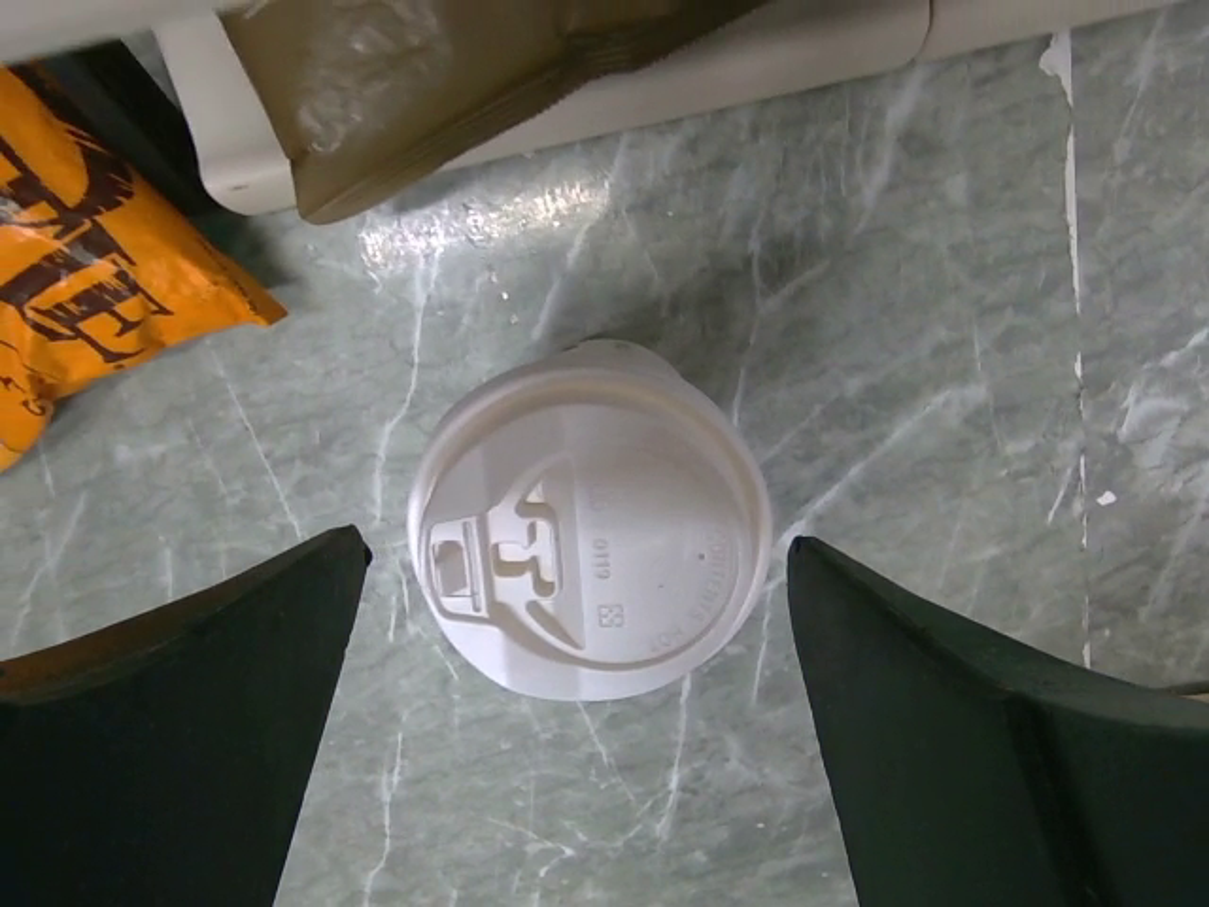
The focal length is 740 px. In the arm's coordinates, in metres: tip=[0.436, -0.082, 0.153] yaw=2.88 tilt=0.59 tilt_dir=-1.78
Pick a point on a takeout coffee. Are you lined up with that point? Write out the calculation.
Takeout coffee: pixel (605, 501)
Going straight down, the gripper lands at: (580, 506)
Offset right in the image ≈ 0.006 m
Offset up in the image ≈ 0.002 m
Image right, in the arm's axes = (cos(yaw), sin(yaw)) = (cos(2.88), sin(2.88)) = (-0.966, 0.259)
Image up, in the arm's axes = (-sin(yaw), cos(yaw)) = (-0.259, -0.966)
Move = offset right × image right + offset up × image up = 0.006 × (-0.966, 0.259) + 0.002 × (-0.259, -0.966) = (-0.006, 0.000) m
New position = tip + move = (0.436, -0.082) + (-0.006, 0.000) = (0.430, -0.082) m
Length of the move = √((-0.006)² + 0.000²) = 0.006 m
Lined up (within 0.02 m)? 0.006 < 0.02, so yes
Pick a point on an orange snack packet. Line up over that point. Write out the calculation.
Orange snack packet: pixel (95, 322)
Going straight down, the gripper lands at: (580, 506)
Offset right in the image ≈ -0.164 m
Offset up in the image ≈ 0.032 m
Image right, in the arm's axes = (cos(yaw), sin(yaw)) = (cos(2.88), sin(2.88)) = (-0.966, 0.259)
Image up, in the arm's axes = (-sin(yaw), cos(yaw)) = (-0.259, -0.966)
Move = offset right × image right + offset up × image up = -0.164 × (-0.966, 0.259) + 0.032 × (-0.259, -0.966) = (0.150, -0.073) m
New position = tip + move = (0.436, -0.082) + (0.150, -0.073) = (0.586, -0.155) m
Length of the move = √(0.150² + (-0.073)²) = 0.167 m
Already lined up (within 0.02 m)? 0.167 ≥ 0.02, so no
